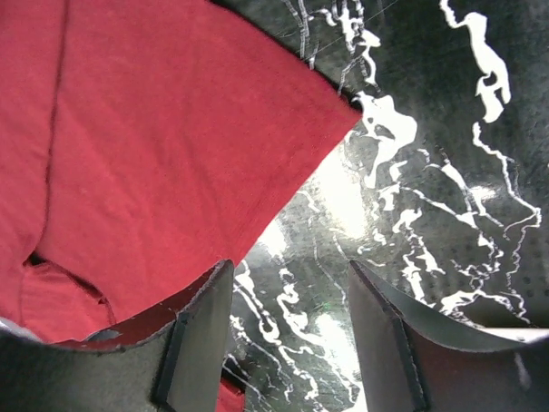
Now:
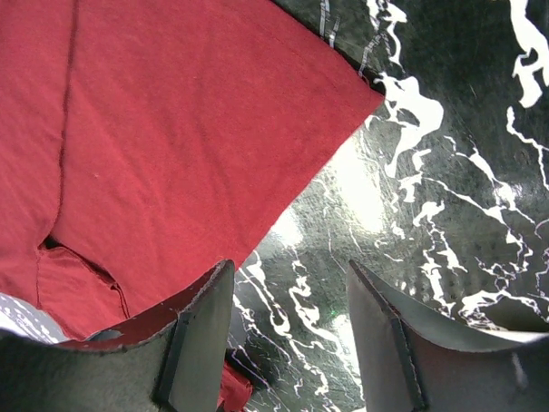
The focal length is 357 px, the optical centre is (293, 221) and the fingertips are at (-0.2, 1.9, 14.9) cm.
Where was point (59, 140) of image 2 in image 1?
[45, 157]
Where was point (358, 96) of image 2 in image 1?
[338, 113]
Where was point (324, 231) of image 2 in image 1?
[310, 240]
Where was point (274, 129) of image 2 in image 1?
[260, 144]
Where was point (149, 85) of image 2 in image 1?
[137, 104]
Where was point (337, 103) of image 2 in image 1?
[319, 120]
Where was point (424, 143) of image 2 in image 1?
[400, 156]
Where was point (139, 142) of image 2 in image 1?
[127, 158]
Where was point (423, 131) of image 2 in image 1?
[398, 144]
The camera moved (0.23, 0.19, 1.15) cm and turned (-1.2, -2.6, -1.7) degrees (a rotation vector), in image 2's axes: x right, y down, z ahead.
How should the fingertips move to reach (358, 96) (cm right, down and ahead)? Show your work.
Same point in image 1: (338, 113)
Lens distortion: small
Without the rotation = (338, 113) rotated by (1.2, 2.6, 1.7) degrees = (358, 106)
Disparity in y = 106 - 96 = 10 px
Pixels from centre = 106 - 221 = -115 px
Depth = (focal length * move down - pixels from centre * move ahead) / disparity = (357 * 0.19 - (-115) * 1.15) / 10 = (67.83 - (-132.25)) / 10 = 200.08 / 10 = 20.0 cm
Right of the camera = (x - centre x) * depth / focal length = (358 - 293) * 20.0 / 357 = 3.6 cm
Down from the camera = (y - centre y) * depth / focal length = (96 - 221) * 20.0 / 357 = -7.0 cm
Offset = (right, down, depth) - fingertips = (3.6, -7.0, 20.0) - (-0.2, 1.9, 14.9) = (3.8, -8.9, 5.1) cm
Would closing now pinch that exact spot? no
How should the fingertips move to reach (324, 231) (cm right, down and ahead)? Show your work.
Same point in image 1: (310, 240)
Lens distortion: small
Without the rotation = (310, 240) rotated by (1.2, 2.6, 1.7) degrees = (326, 233)
Disparity in x = 326 - 324 = 2 px, too small to triangulate
Depth ~ 25.6 cm
Right of the camera = (x - centre x) * depth / focal length = (324 - 293) * 25.6 / 357 = 2.2 cm
Down from the camera = (y - centre y) * depth / focal length = (231 - 221) * 25.6 / 357 = 0.7 cm
Offset = (right, down, depth) - fingertips = (2.2, 0.7, 25.6) - (-0.2, 1.9, 14.9) = (2.4, -1.2, 10.7) cm
Would closing now pinch that exact spot? no
